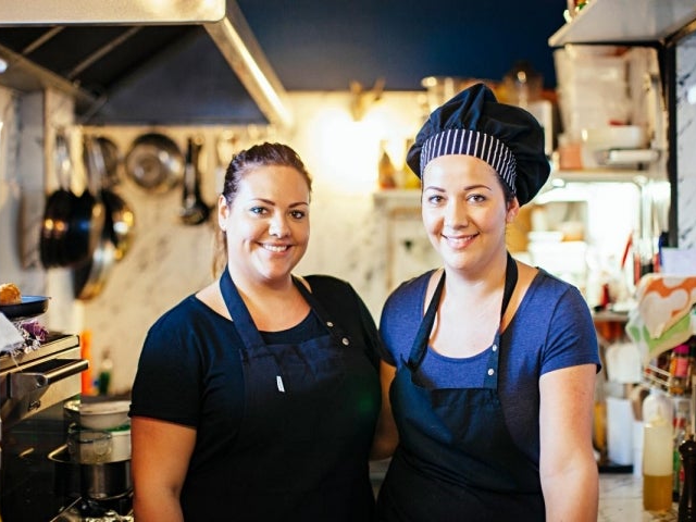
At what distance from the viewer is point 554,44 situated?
2617mm

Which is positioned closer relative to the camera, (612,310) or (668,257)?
(668,257)

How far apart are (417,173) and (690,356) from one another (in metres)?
1.04

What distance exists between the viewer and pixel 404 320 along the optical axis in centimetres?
192

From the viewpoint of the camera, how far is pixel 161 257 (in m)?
4.39

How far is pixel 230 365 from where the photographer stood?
1820mm

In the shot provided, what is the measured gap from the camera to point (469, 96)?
5.75 feet

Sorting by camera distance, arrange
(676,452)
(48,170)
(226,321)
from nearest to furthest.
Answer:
(226,321) → (676,452) → (48,170)

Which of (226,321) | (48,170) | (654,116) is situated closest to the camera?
(226,321)

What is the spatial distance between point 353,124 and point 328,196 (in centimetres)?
39

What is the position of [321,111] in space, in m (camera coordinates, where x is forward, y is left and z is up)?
(4.38, 0.14, 0.77)

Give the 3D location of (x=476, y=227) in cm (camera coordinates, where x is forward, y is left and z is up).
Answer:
(172, -26, 7)

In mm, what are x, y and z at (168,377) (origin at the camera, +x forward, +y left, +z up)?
(1756, 370, -241)

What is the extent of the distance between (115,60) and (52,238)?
2.76 feet

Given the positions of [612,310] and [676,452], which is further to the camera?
[612,310]

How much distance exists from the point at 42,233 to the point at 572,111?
2.22 meters

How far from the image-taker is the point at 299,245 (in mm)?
1934

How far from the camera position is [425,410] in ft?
5.87

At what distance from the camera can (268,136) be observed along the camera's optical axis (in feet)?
14.4

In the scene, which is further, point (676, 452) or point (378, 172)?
point (378, 172)

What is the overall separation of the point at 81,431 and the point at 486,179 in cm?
110

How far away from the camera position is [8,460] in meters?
1.69

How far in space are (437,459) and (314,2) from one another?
242 cm
